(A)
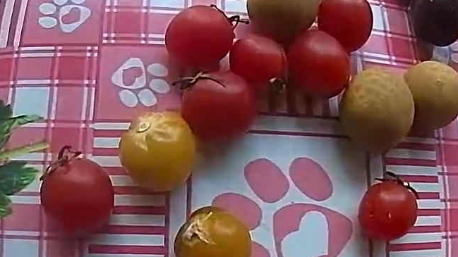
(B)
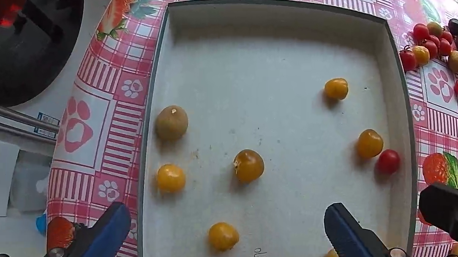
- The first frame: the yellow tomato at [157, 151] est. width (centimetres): 2
